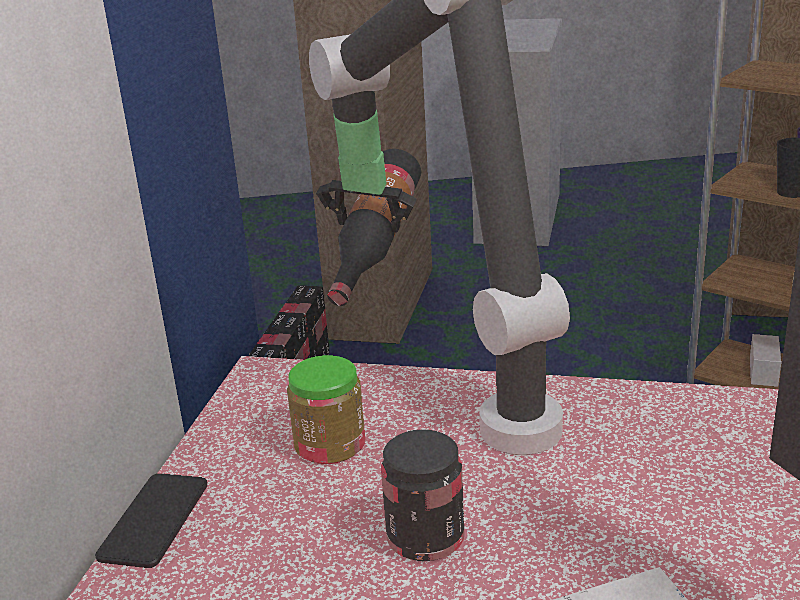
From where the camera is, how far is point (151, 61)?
2.032 meters

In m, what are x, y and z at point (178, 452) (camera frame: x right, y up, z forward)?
(-0.269, -0.185, 1.185)

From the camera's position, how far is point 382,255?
142.9cm

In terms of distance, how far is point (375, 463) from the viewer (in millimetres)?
1141

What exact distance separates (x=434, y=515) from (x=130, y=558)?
1.051 feet

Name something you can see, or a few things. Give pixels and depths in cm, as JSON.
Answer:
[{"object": "bottle", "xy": [371, 226], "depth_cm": 141.3}]

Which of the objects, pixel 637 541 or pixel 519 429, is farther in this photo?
pixel 519 429

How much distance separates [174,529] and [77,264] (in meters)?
0.351

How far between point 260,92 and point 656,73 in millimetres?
1620

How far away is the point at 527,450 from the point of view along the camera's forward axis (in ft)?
3.711

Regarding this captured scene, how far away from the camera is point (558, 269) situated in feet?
10.671

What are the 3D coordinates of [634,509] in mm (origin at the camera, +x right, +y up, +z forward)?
(250, -224, 1040)

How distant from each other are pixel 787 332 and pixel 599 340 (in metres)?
2.025

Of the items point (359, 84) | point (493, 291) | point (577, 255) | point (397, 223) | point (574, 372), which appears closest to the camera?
point (493, 291)

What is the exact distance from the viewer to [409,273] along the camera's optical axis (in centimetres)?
294.9

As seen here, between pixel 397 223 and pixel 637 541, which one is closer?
pixel 637 541

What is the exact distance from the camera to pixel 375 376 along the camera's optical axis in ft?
4.323

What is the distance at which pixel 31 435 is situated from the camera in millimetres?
1101
